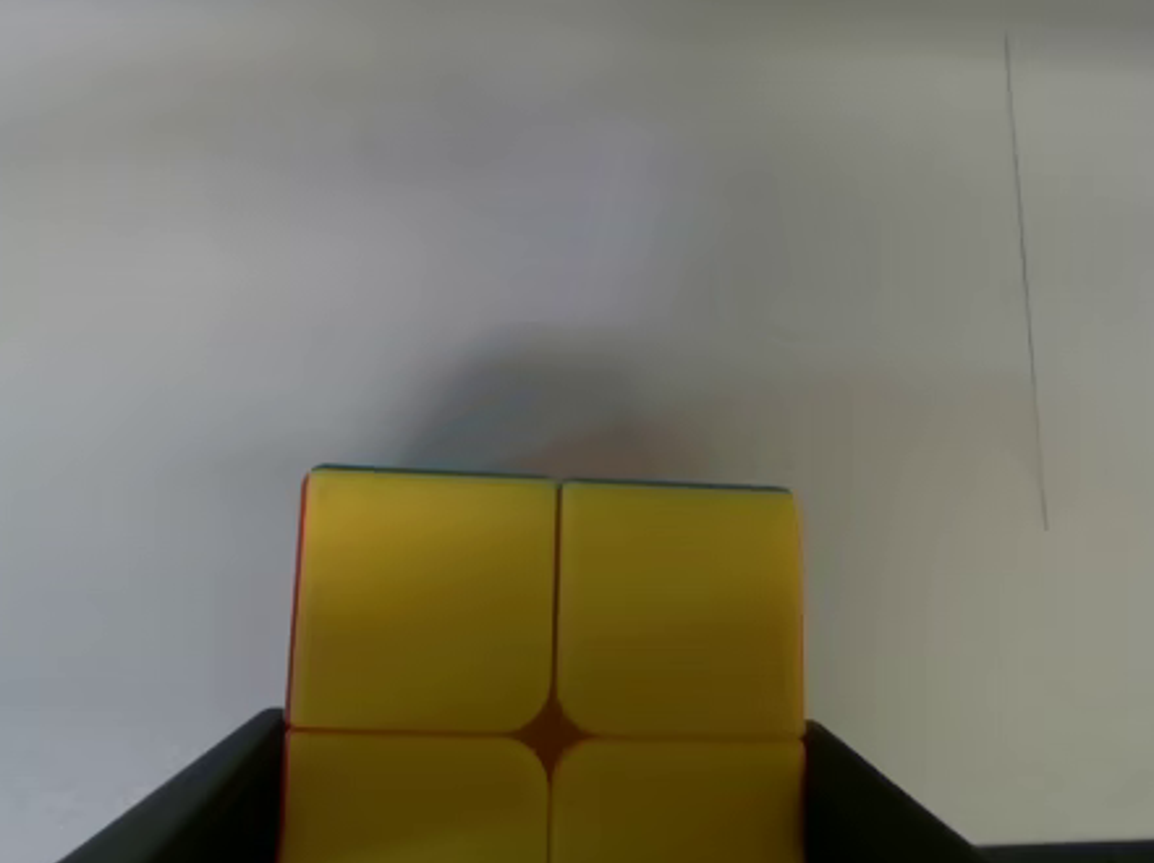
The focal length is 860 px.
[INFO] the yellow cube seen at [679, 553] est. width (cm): 2.6
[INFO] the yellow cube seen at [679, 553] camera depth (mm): 92
